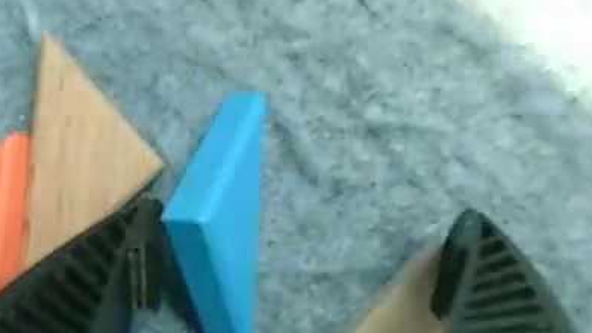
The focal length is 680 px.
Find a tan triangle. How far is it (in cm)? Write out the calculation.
Location: (93, 162)
Edge pixels: (30, 150), (161, 159)
Apparent span = √((161 − 30)² + (159 − 150)²) = 131 px
Physical span ≈ 2.4 cm
Depth = focal length × physical span / apparent span = 680 × 2.4 / 131 = 12.5 cm
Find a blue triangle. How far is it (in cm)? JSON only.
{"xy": [211, 218], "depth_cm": 10.8}
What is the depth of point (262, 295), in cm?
12.6
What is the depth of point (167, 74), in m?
0.132
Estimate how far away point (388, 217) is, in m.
0.128
